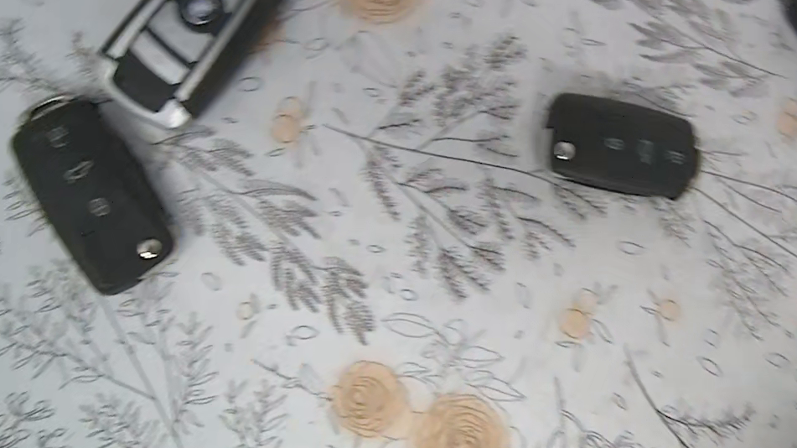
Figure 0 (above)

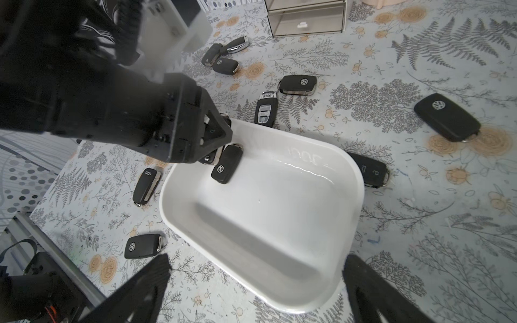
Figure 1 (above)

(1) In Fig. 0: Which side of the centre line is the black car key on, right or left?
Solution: Right.
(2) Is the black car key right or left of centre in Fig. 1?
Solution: Right.
